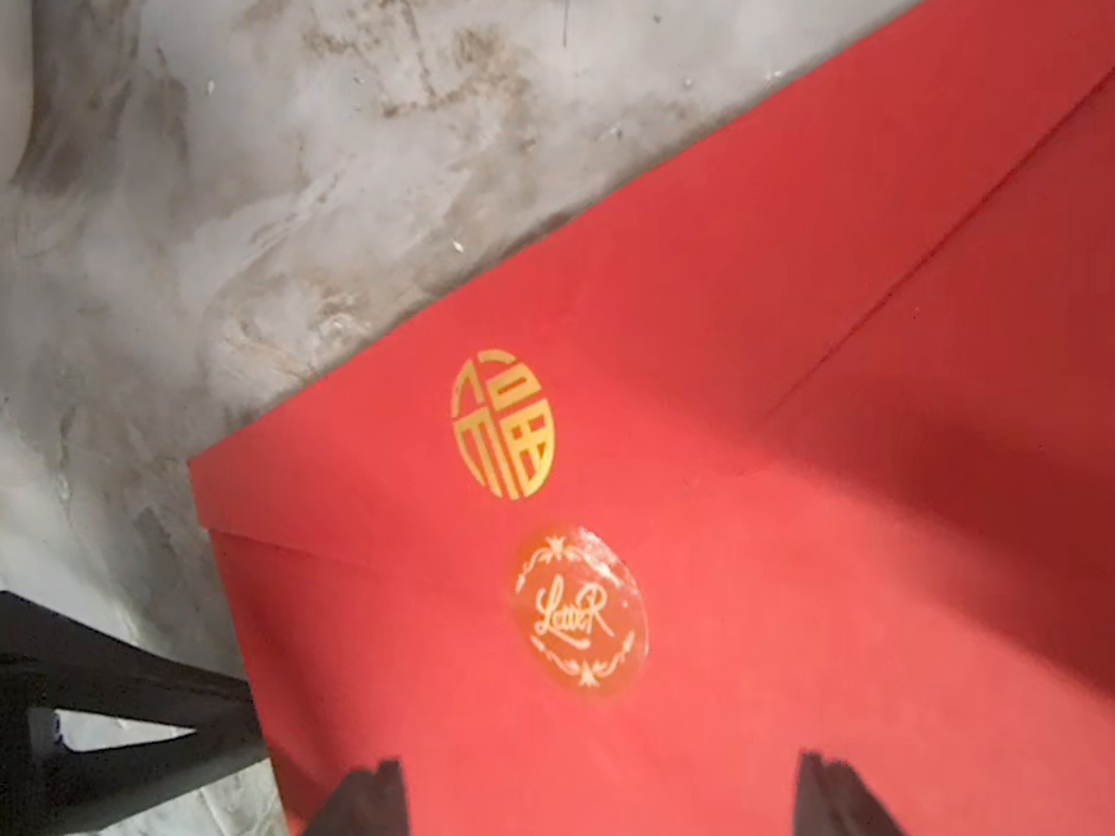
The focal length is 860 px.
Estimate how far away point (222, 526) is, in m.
0.218
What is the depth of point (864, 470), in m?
0.122
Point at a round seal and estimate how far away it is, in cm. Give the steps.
Position in the image: (581, 599)
Endpoints: (528, 550), (634, 674)
Size in the image = sqrt((634 - 528)^2 + (674 - 550)^2) = 163 px
True size ≈ 2.8 cm
Depth = focal length * true size / size in the image = 860 * 2.8 / 163 = 14.8 cm
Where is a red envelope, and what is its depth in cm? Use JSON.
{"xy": [861, 456], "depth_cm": 12.2}
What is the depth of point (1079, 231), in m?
0.104
